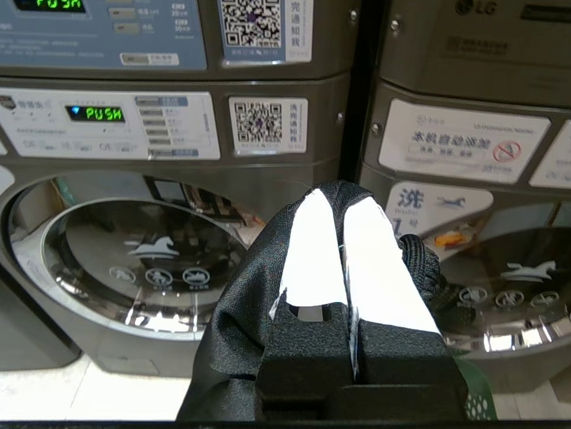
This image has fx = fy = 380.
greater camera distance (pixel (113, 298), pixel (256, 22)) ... pixel (113, 298)
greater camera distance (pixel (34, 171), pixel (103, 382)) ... pixel (103, 382)
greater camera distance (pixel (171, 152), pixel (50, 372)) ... pixel (50, 372)
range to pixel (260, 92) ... 48.0 centimetres
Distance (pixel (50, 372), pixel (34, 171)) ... 90.0 centimetres
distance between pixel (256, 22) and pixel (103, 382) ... 116.4 centimetres
